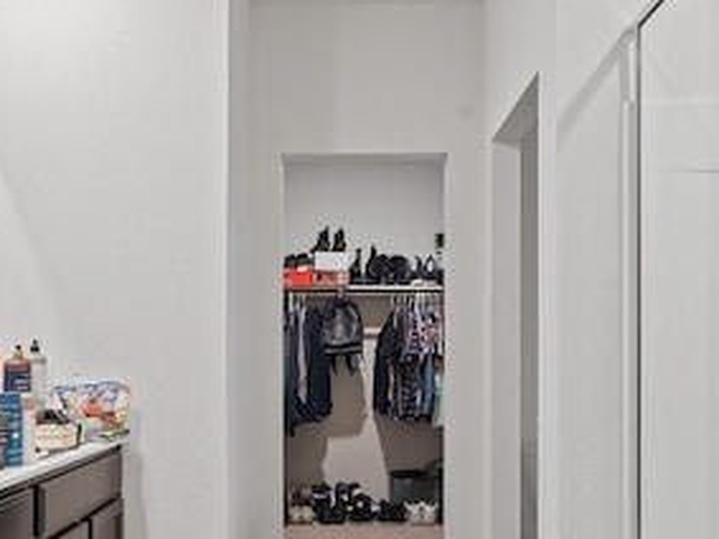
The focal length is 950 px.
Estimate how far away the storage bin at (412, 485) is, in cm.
636.7
